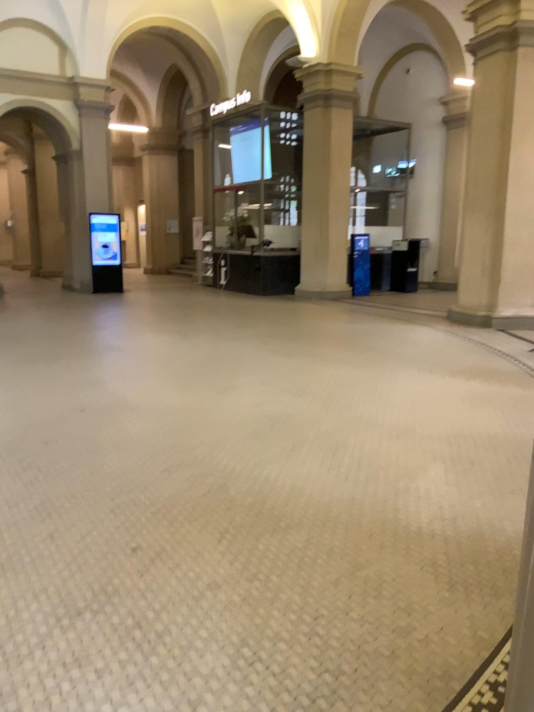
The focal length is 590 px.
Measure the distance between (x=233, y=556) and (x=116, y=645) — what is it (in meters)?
0.68

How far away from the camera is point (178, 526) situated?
2830 mm

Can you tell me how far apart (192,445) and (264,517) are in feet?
3.62

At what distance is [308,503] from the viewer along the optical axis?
308 cm

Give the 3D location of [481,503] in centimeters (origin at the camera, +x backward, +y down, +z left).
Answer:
(-309, 78, -111)

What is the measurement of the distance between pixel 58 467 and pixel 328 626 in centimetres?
203

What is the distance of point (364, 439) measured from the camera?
4027mm

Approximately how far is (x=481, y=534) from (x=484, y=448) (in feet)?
4.05

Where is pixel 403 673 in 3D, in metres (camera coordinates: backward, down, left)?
(-1.89, 1.02, -0.43)

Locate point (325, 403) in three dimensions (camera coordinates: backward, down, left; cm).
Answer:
(-482, 40, -46)

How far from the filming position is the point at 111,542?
2666 mm

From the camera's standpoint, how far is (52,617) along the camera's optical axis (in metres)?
2.15

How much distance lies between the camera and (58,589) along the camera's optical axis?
2.32 meters

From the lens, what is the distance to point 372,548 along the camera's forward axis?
2646 mm

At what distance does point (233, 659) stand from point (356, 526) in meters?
1.06

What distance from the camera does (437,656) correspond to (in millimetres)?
1969

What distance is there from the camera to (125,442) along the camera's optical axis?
3.93 metres
